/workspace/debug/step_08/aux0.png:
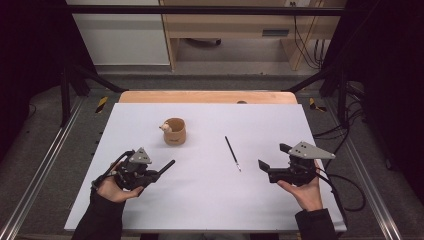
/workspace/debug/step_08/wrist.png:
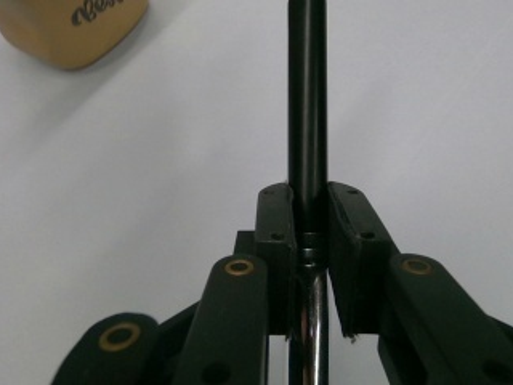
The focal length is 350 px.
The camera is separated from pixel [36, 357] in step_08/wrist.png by 0.166 m.
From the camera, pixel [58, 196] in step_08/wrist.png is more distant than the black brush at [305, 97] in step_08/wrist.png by 0.105 m.
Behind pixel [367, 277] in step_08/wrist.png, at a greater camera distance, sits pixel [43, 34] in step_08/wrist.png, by 0.108 m.
